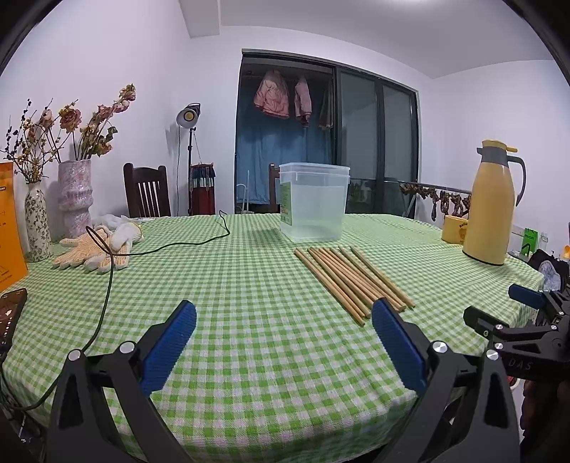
Question: The surface at (x=436, y=221) and the surface at (x=118, y=326): which one is nearer to the camera?
Answer: the surface at (x=118, y=326)

Question: What's the depth to the surface at (x=432, y=117)?
Answer: 217.0 cm

Question: the depth at the surface at (x=221, y=233)?
Answer: 53.7 cm

Question: Find how much deeper the surface at (x=214, y=287) is than the surface at (x=311, y=372) in this image.
Answer: 13.0 cm

Question: How far back from the lens is the surface at (x=283, y=67)?
Answer: 212.2 cm

